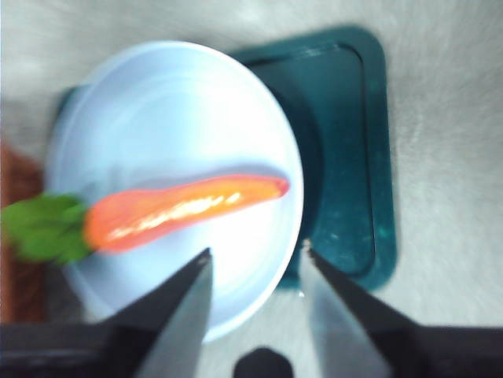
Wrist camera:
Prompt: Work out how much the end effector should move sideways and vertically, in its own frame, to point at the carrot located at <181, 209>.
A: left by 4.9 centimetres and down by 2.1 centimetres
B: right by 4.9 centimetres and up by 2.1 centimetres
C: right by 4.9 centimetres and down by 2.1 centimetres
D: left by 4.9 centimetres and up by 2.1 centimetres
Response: A

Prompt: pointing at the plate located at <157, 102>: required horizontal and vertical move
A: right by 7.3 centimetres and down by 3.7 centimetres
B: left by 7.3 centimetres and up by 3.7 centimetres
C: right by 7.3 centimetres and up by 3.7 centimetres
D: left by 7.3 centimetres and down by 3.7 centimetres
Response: B

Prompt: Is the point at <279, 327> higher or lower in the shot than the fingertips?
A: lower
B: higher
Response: A

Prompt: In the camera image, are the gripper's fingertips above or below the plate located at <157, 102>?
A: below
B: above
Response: A

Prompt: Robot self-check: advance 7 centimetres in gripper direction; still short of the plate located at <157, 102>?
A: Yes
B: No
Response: A

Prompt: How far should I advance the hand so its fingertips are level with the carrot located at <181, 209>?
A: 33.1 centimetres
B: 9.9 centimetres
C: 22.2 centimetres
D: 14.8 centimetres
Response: B

